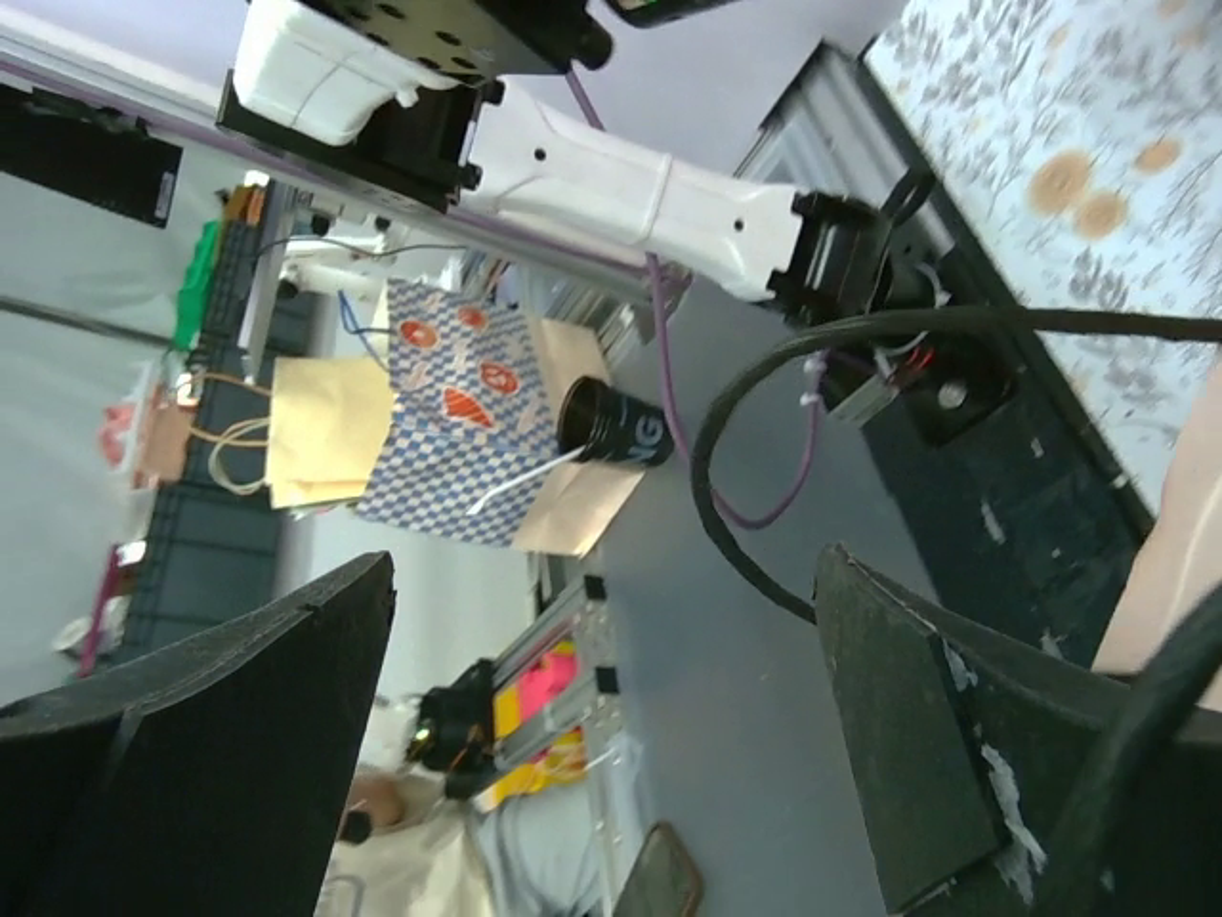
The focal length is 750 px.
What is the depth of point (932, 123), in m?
0.567
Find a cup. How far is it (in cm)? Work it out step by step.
Pixel: (617, 428)
Opposite edges: (562, 407), (667, 458)
Apparent size = sqrt((667 - 562)^2 + (458 - 407)^2) = 117 px
True size: about 12.2 cm
Depth = focal length * true size / apparent size = 750 * 12.2 / 117 = 78.2 cm
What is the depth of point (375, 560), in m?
0.136
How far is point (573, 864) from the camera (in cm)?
82.5
